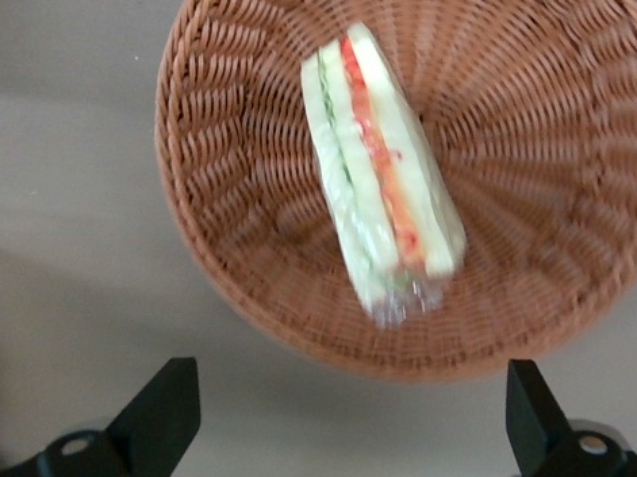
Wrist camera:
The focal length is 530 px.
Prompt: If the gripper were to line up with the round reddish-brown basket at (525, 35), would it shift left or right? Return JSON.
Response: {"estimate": "right"}

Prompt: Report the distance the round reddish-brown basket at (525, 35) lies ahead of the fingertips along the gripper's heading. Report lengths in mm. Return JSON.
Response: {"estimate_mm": 166}

